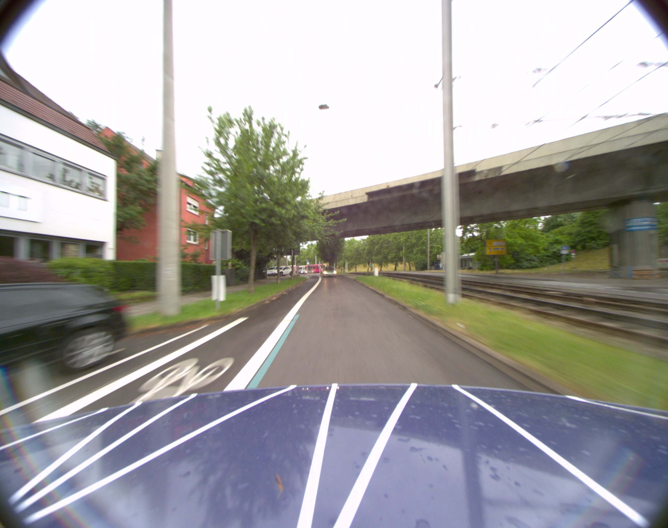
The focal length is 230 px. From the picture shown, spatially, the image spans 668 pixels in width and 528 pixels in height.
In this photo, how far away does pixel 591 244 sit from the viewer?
4175 cm

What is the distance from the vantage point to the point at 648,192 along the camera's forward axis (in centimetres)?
1724

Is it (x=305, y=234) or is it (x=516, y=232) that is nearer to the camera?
(x=305, y=234)

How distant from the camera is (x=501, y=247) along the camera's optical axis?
30.1 m

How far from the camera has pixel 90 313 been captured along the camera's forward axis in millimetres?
3973

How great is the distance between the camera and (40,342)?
3.22m

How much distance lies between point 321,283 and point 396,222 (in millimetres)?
12950

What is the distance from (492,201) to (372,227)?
12.8 meters

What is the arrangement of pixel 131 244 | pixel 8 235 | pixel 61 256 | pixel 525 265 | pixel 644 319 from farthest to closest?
pixel 525 265, pixel 131 244, pixel 61 256, pixel 8 235, pixel 644 319

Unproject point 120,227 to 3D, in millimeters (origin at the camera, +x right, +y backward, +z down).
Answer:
(-14709, -16094, -2685)

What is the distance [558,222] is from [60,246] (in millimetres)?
72396

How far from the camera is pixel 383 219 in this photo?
95.0 feet

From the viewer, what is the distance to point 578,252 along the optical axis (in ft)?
139

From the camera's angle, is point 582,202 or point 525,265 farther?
point 525,265

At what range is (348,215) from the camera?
1216 inches

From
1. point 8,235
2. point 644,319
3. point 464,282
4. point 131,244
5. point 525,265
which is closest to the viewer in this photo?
point 644,319

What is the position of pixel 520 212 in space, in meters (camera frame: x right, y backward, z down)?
(17.24, -21.79, -5.04)

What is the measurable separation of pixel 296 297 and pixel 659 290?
22.2 metres

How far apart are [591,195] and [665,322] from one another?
1888 cm

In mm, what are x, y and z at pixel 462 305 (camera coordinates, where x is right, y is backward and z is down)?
(4543, -8374, 1394)

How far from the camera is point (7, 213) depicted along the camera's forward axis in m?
9.56

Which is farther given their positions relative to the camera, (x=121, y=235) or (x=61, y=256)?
(x=121, y=235)

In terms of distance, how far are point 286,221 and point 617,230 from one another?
27551 millimetres
